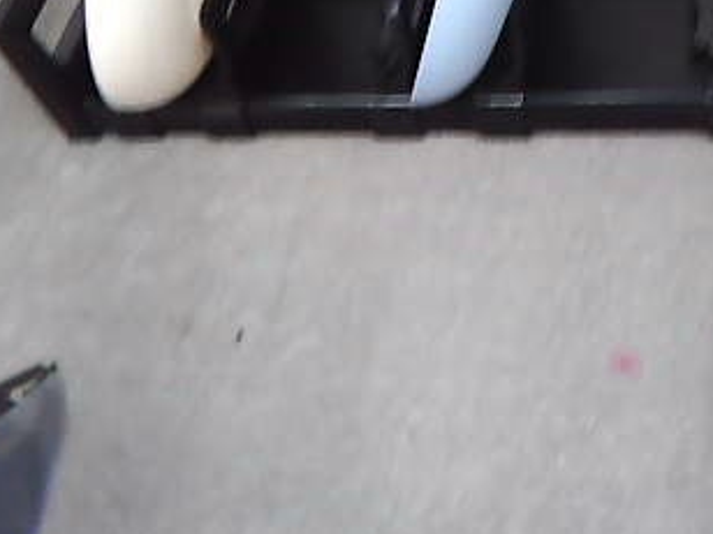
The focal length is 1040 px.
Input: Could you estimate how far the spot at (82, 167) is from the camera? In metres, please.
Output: about 0.518 metres
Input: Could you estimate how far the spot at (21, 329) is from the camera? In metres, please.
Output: about 0.473 metres
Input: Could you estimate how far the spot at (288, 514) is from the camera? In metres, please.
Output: about 0.394 metres
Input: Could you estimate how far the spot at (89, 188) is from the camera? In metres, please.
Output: about 0.509 metres
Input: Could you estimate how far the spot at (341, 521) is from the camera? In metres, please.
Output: about 0.388 metres
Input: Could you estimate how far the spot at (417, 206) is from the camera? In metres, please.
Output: about 0.452 metres
